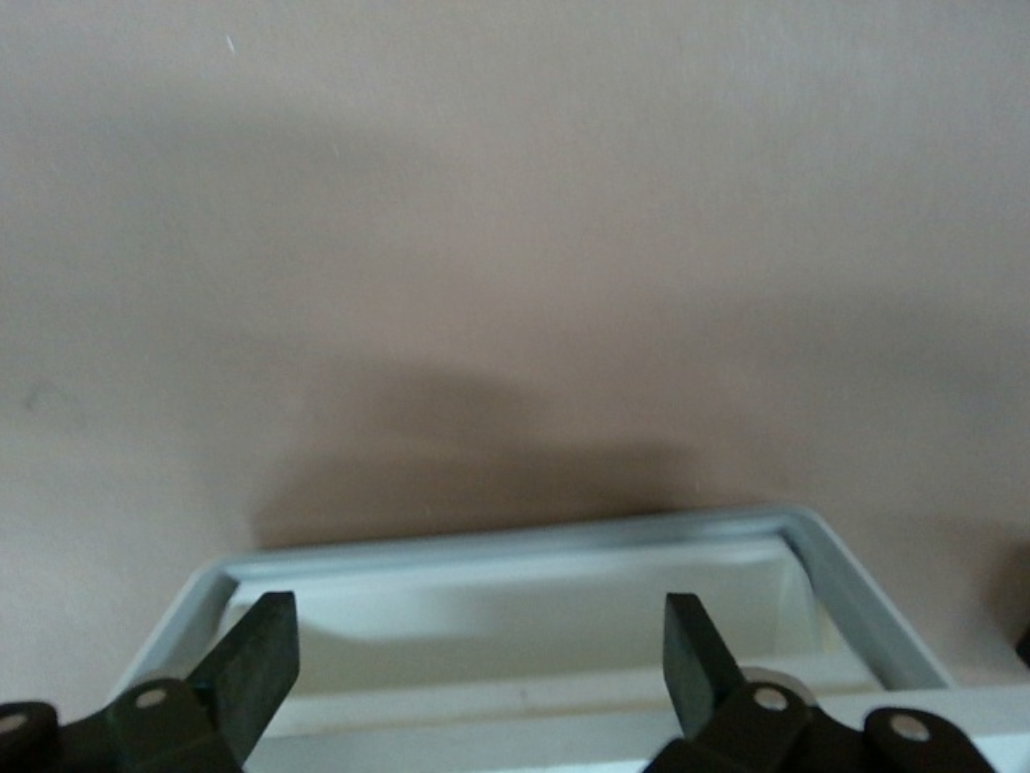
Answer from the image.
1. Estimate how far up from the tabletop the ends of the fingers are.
about 11.8 cm
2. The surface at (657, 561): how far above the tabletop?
about 2.1 cm
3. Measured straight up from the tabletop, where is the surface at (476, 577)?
about 2.3 cm
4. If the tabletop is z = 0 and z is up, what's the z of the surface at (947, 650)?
about 0.0 cm
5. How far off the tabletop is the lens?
about 24.2 cm
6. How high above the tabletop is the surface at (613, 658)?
about 2.0 cm
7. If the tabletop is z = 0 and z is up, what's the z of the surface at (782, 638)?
about 2.8 cm
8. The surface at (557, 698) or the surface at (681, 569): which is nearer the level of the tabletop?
the surface at (681, 569)
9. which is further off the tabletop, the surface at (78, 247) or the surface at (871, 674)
the surface at (871, 674)
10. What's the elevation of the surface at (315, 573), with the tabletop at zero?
about 1.9 cm
